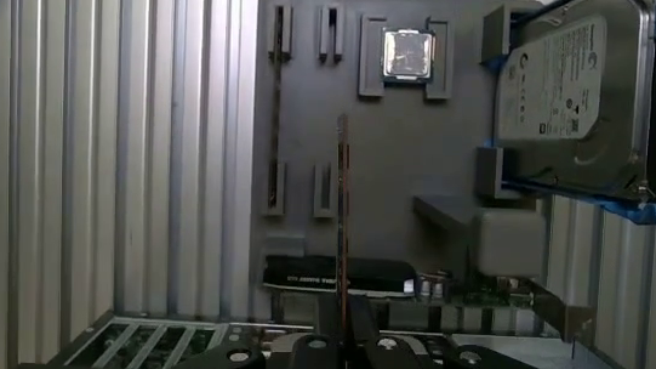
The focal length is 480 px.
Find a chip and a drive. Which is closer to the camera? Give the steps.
Chip: at (410, 57), depth: about 32.8 cm
Drive: at (574, 107), depth: about 24.4 cm
Depths: 24.4 < 32.8
Closer to the camera: drive
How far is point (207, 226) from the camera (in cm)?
35.1
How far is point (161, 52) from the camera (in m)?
0.346
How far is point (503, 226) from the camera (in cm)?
21.0
